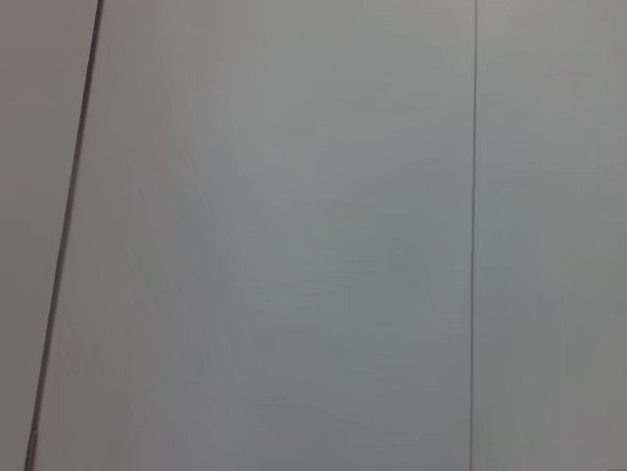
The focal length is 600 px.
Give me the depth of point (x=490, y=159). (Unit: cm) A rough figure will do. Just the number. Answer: 66
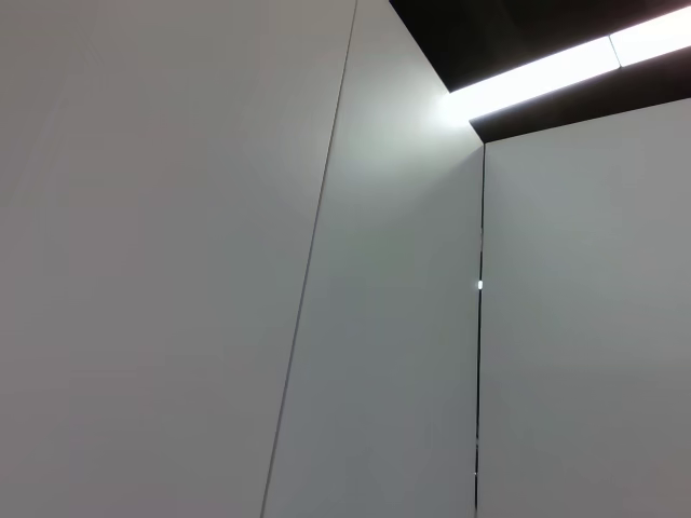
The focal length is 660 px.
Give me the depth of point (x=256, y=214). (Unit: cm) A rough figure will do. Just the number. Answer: 59
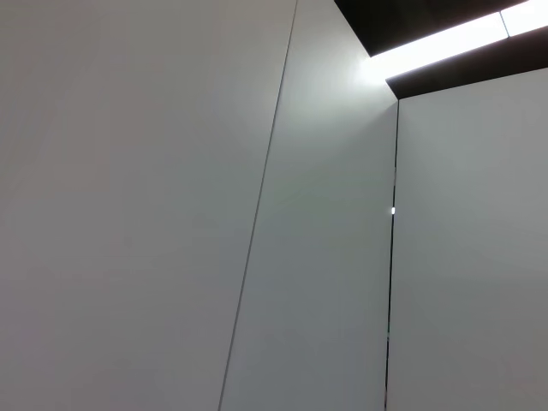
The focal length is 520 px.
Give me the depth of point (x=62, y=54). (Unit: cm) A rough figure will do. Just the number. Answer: 44
